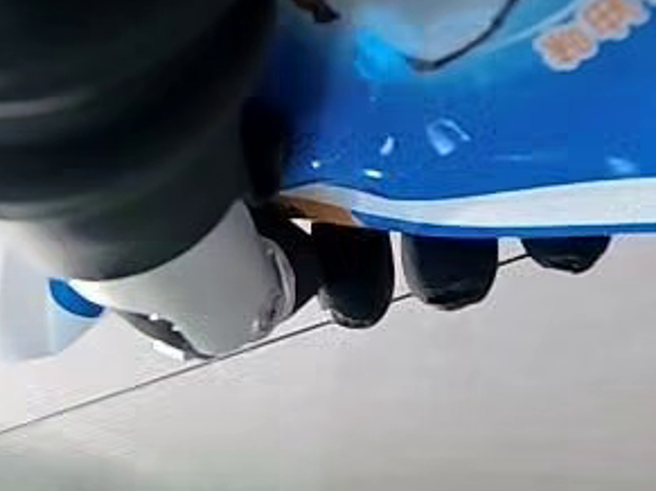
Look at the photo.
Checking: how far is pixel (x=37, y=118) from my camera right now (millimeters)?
73
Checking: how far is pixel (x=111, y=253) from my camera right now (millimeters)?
90
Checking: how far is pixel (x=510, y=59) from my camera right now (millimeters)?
91
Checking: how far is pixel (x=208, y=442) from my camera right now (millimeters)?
1078
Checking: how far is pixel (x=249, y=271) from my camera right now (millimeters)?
108
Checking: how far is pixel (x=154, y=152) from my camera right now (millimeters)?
80
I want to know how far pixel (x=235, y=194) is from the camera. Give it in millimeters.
98
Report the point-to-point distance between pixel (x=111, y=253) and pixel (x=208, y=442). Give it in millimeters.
1040
